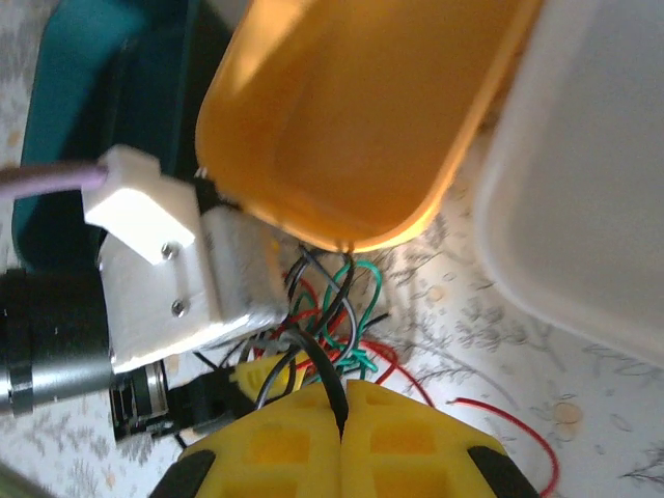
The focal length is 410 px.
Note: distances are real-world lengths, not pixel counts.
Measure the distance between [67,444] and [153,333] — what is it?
12.23 inches

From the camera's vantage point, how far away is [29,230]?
1.079ft

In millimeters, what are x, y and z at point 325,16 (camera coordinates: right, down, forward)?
(-7, -172, 297)

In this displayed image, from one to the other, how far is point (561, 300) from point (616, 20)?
0.161 m

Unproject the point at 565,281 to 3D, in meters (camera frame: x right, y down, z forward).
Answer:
(0.128, 0.018, 0.222)

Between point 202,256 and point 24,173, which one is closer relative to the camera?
point 24,173

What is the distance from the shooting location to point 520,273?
0.763 feet

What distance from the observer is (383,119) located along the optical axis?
0.275 m

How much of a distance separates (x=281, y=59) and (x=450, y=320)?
21.2 cm

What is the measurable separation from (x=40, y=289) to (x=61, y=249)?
22.0cm

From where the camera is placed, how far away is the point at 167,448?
30.9cm

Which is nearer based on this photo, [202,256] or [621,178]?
[202,256]

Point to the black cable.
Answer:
[324, 371]

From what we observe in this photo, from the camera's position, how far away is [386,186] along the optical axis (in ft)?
0.880

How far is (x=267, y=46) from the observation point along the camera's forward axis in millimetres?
273

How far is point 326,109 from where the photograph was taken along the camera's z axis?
0.293 m

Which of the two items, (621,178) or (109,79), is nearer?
(621,178)

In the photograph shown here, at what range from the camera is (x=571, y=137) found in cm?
22.9
